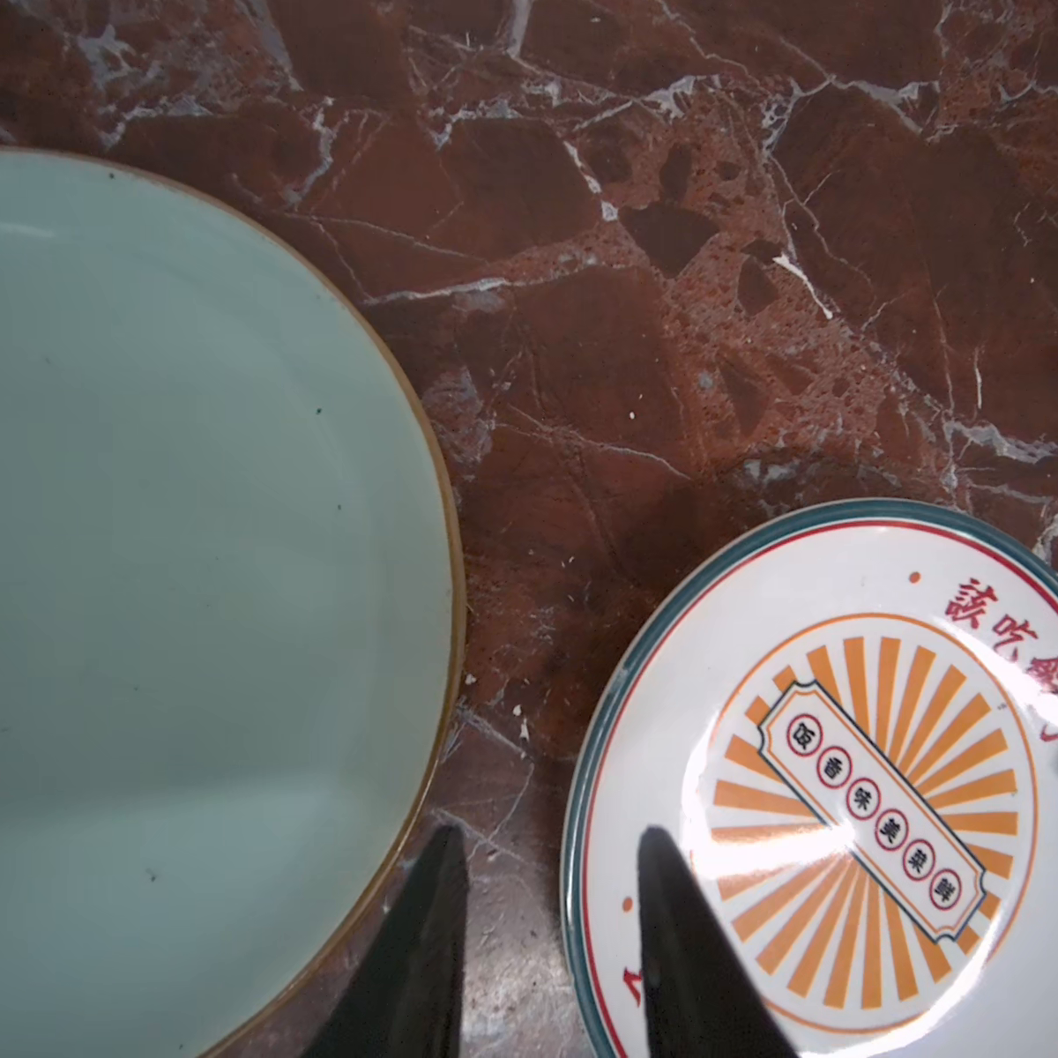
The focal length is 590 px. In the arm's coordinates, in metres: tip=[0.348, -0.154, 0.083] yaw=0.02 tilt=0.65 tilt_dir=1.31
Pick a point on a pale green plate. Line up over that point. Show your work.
Pale green plate: at (84, 549)
Spot straight below the gripper: (506, 762)
Error right in the picture ≈ -0.105 m
Error up in the picture ≈ 0.052 m
Picture right, in the arm's axes = (cos(yaw), sin(yaw)) = (cos(0.02), sin(0.02)) = (1.000, 0.020)
Picture up, in the arm's axes = (-sin(yaw), cos(yaw)) = (-0.020, 1.000)
Move = error right * picture right + error up * picture up = -0.105 * (1.000, 0.020) + 0.052 * (-0.020, 1.000) = (-0.106, 0.050) m
Goal = tip + move = (0.348, -0.154) + (-0.106, 0.050) = (0.242, -0.104) m
Distance to move = sqrt((-0.106)^2 + 0.050^2) = 0.117 m
Lined up before moving (within 0.02 m)? 0.117 >= 0.02, so no
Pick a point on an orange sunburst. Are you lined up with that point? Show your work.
Orange sunburst: at (861, 778)
Spot straight below the gripper: (506, 762)
Error right in the picture ≈ 0.103 m
Error up in the picture ≈ -0.006 m
Picture right, in the arm's axes = (cos(yaw), sin(yaw)) = (cos(0.02), sin(0.02)) = (1.000, 0.020)
Picture up, in the arm's axes = (-sin(yaw), cos(yaw)) = (-0.020, 1.000)
Move = error right * picture right + error up * picture up = 0.103 * (1.000, 0.020) + (-0.006) * (-0.020, 1.000) = (0.103, -0.004) m
Goal = tip + move = (0.348, -0.154) + (0.103, -0.004) = (0.451, -0.158) m
Distance to move = sqrt(0.103^2 + (-0.004)^2) = 0.103 m
Lined up (within 0.02 m)? 0.103 >= 0.02, so no
